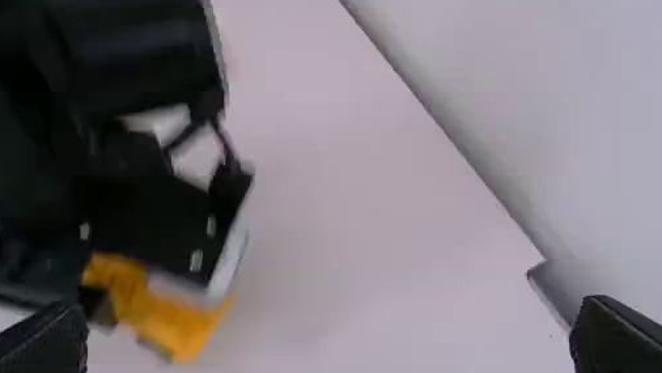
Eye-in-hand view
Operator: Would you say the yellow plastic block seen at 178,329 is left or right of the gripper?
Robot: left
